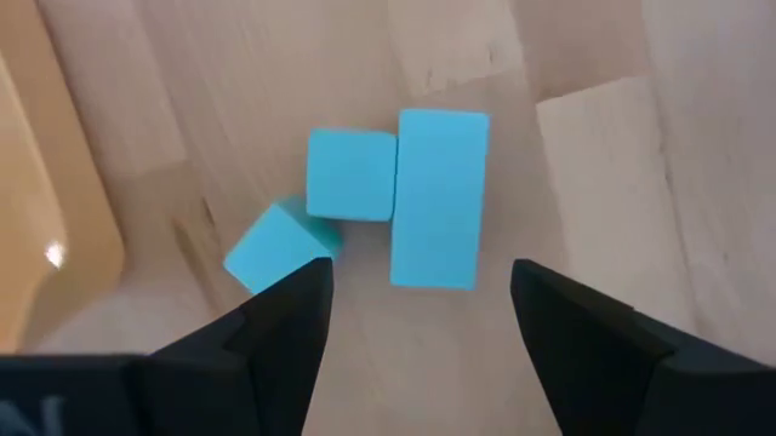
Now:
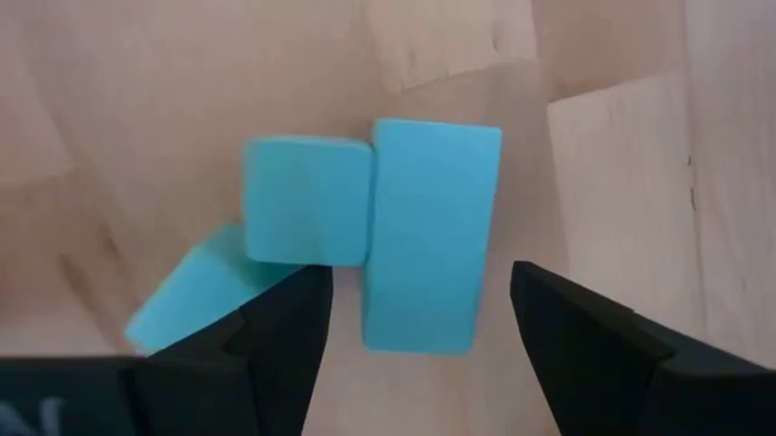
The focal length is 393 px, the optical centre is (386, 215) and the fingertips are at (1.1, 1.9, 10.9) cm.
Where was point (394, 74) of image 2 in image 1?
[415, 82]
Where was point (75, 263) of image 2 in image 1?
[183, 227]
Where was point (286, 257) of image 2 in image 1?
[335, 214]
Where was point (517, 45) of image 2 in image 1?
[508, 60]
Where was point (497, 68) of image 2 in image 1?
[493, 77]
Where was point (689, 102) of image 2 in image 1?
[655, 100]
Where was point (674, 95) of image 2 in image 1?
[642, 94]
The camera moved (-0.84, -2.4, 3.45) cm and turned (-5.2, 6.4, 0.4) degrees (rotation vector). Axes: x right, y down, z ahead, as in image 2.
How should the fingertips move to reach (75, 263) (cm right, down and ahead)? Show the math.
Match in image 1: (183, 227)
Lens distortion: small
Without the rotation = (183, 227) rotated by (5.2, -6.4, -0.4) degrees = (123, 193)
Parallax in y = 193 - 263 = -70 px
Pixels from centre = 193 - 215 = -22 px
Depth = (focal length · move down - pixels from centre · move ahead) / parallax = (393 · (-2.4) - (-22) · 3.45) / (-70) = (-943.2 - (-75.9)) / (-70) = -867.3 / (-70) = 12.4 cm
Right of the camera = (x - centre x) · depth / focal length = (75 - 386) · 12.4 / 393 = -9.8 cm
Down from the camera = (y - centre y) · depth / focal length = (263 - 215) · 12.4 / 393 = 1.5 cm
Offset = (right, down, depth) - fingertips = (-9.8, 1.5, 12.4) - (1.1, 1.9, 10.9) = (-10.9, -0.4, 1.5) cm
Between the fingers? no
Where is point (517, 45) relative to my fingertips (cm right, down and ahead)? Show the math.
Match in image 1: (508, 60)
Lens distortion: small
Without the rotation = (508, 60) rotated by (5.2, -6.4, -0.4) degrees = (464, 22)
Parallax in x = 464 - 517 = -53 px
Pixels from centre = 464 - 386 = 78 px
Depth = (focal length · move right - pixels from centre · move ahead) / parallax = (393 · (-0.84) - 78 · 3.45) / (-53) = (-330.12 - 269.1) / (-53) = -599.22 / (-53) = 11.3 cm
Right of the camera = (x - centre x) · depth / focal length = (517 - 386) · 11.3 / 393 = 3.8 cm
Down from the camera = (y - centre y) · depth / focal length = (45 - 215) · 11.3 / 393 = -4.9 cm
Offset = (right, down, depth) - fingertips = (3.8, -4.9, 11.3) - (1.1, 1.9, 10.9) = (2.7, -6.8, 0.4) cm
Between the fingers? no
